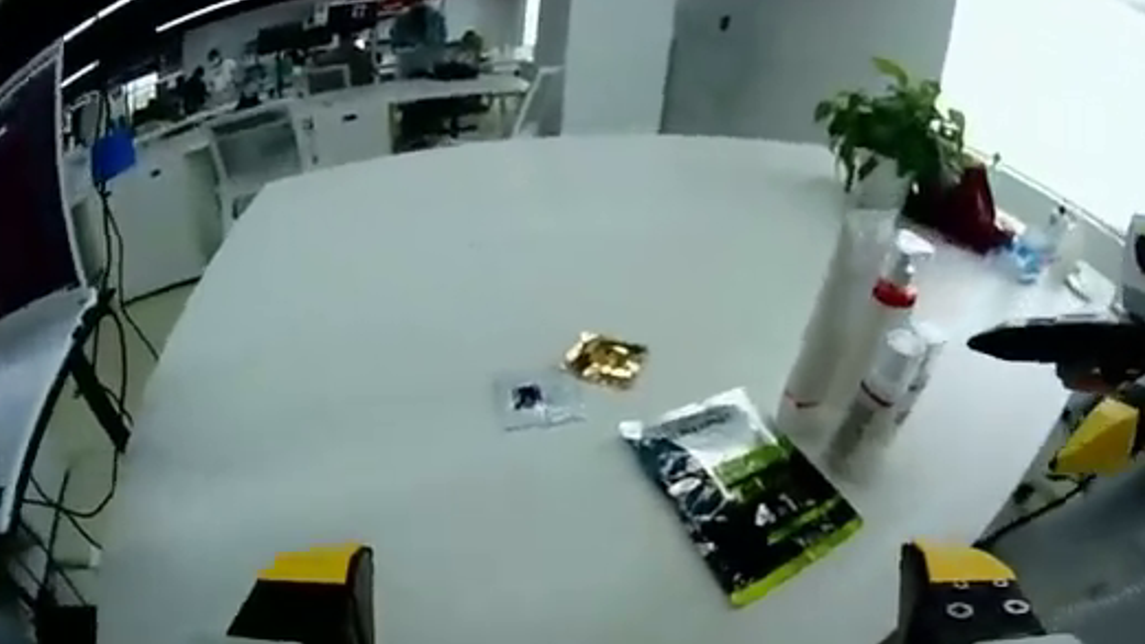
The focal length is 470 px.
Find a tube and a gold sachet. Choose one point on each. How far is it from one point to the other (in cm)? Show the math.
Tube: at (836, 308), depth ≈ 29.0 cm
Gold sachet: at (607, 357), depth ≈ 41.7 cm
Gap across the image ≈ 16.3 cm
Depth gap = 41.7 - 29.0 = 12.7 cm
Distance = √(gap across the image² + depth gap²) = √(16.3² + 12.7²) = 20.7 cm
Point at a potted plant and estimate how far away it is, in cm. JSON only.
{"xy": [897, 132], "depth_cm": 79.6}
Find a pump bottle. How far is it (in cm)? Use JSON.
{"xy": [893, 284], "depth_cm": 30.5}
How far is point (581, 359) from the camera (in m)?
0.41
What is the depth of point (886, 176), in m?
0.88
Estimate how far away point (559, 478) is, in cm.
30.7
